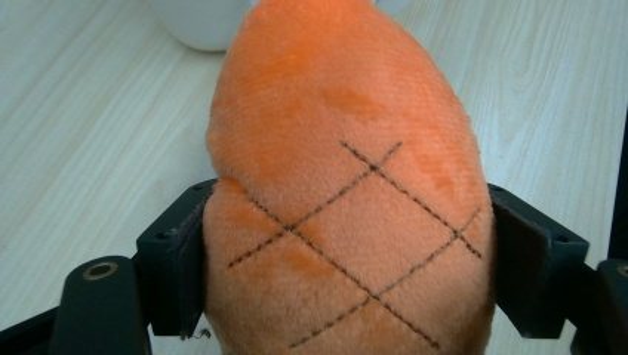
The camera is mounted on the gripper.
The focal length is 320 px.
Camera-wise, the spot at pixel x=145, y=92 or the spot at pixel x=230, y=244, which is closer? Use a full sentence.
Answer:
Of the spot at pixel x=145, y=92 and the spot at pixel x=230, y=244, the shallower in depth is the spot at pixel x=230, y=244.
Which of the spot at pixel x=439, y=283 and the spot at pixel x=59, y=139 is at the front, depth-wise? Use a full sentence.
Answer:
Between the spot at pixel x=439, y=283 and the spot at pixel x=59, y=139, the one closer to the camera is the spot at pixel x=439, y=283.
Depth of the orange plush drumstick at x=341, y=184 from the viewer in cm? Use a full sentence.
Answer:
The range from the camera to the orange plush drumstick at x=341, y=184 is 6.2 cm.
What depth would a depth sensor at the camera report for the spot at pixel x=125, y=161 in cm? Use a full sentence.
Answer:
As far as I can tell, the spot at pixel x=125, y=161 is 20.0 cm from the camera.
